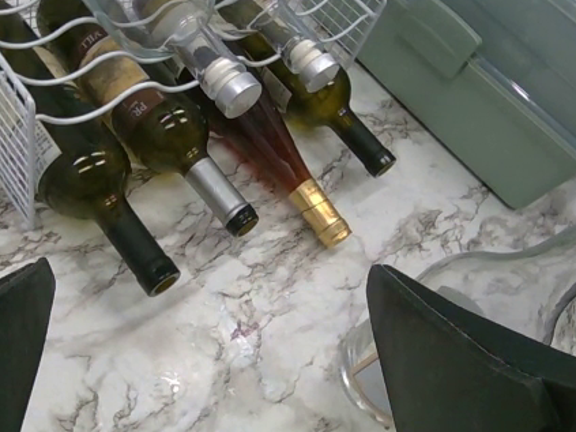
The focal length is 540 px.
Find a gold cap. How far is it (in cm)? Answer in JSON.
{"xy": [312, 202], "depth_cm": 49.2}
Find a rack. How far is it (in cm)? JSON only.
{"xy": [339, 2], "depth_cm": 59.5}
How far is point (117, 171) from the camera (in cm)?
40.7
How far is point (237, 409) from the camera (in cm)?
40.1
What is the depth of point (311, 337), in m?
0.453
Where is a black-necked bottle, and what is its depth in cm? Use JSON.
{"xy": [85, 168], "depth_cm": 39.3}
